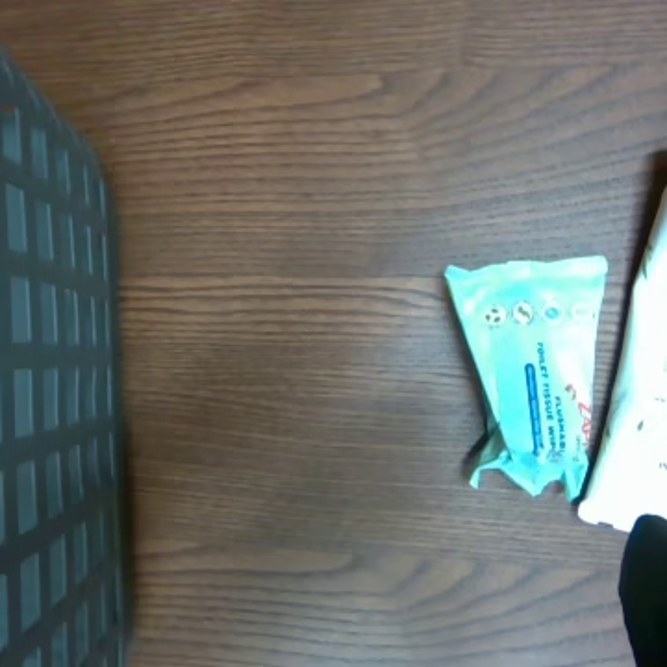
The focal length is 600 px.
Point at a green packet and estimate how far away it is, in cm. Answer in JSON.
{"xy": [525, 302], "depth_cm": 31.5}
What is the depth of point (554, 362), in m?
0.308
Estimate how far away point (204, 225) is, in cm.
37.3
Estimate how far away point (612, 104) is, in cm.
33.9
